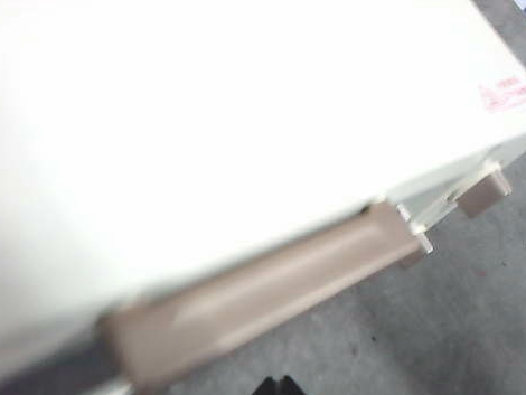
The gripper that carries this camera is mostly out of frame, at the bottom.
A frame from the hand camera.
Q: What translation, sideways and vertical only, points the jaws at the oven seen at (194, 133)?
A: Left by 3.1 centimetres, up by 5.3 centimetres
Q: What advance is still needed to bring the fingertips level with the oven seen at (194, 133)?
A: 7.6 centimetres
